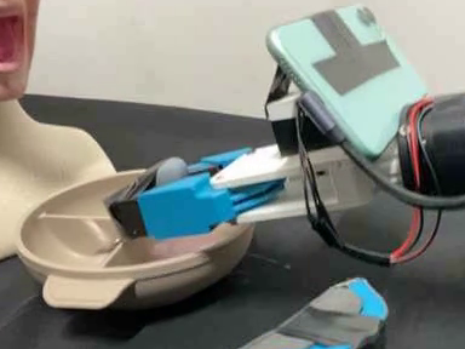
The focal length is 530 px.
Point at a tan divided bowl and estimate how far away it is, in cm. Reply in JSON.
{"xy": [70, 245], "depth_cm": 41.9}
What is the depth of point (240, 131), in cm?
66.7
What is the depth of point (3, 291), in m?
0.393
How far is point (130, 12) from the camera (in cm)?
77.3
